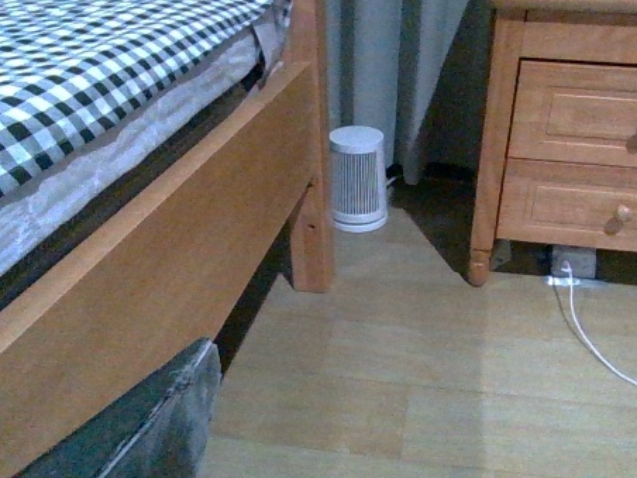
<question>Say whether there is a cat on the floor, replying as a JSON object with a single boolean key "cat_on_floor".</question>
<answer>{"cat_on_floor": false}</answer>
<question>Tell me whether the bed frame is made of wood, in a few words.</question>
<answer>Yes, it looks wooden.</answer>
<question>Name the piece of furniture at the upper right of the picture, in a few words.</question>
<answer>A wooden cabinet with drawers.</answer>
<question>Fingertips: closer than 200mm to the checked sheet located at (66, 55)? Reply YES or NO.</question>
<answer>NO</answer>
